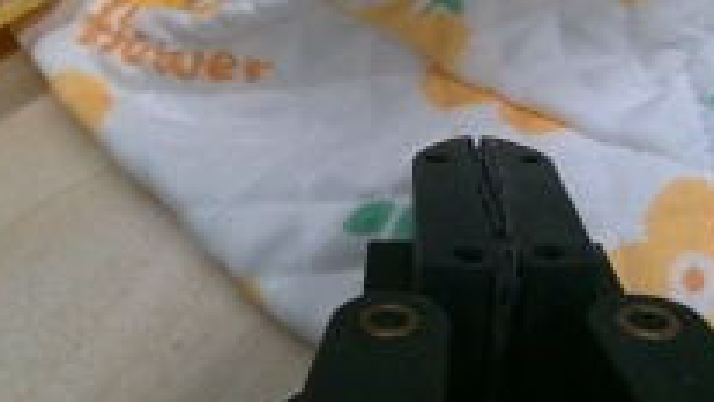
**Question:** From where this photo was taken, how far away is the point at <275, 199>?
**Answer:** around 9.6 cm

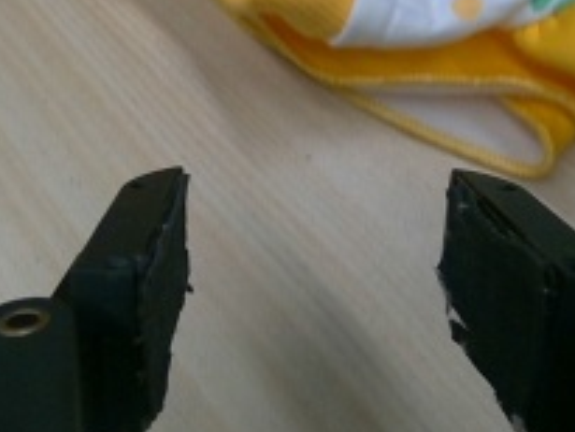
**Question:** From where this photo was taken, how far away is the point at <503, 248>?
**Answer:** around 8.3 cm

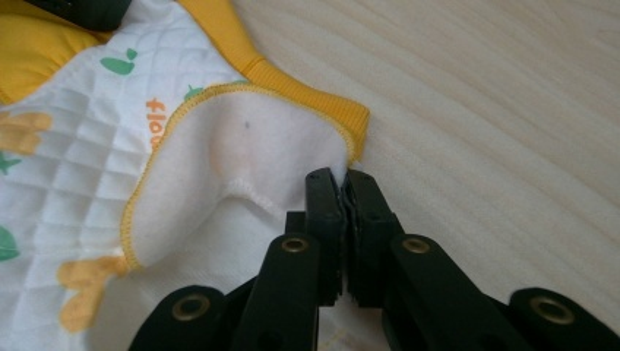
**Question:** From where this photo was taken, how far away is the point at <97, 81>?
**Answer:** around 10.4 cm

